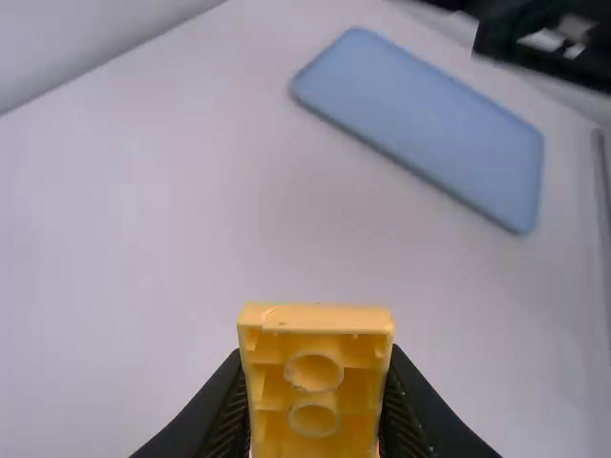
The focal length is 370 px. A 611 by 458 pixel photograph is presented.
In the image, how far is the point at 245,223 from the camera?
1.189 ft

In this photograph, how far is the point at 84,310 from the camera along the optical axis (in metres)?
0.277

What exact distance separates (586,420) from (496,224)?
0.231 metres

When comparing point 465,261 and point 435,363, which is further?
point 465,261

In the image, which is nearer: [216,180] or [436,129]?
[216,180]

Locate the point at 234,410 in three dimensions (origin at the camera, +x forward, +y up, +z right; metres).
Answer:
(0.073, -0.035, -0.016)

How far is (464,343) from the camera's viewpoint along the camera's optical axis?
0.367 m

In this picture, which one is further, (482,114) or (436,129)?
(482,114)

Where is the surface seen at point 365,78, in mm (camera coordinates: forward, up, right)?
(563, 233, 78)

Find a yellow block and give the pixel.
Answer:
[315, 382]

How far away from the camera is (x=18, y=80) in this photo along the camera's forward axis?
0.362m

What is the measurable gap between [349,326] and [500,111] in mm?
690

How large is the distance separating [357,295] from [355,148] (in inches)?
8.03

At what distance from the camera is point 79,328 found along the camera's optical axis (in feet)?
0.883

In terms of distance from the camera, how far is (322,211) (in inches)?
15.79

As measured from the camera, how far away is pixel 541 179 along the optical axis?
0.576 meters

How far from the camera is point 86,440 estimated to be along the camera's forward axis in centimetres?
23.7

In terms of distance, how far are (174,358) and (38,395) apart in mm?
85
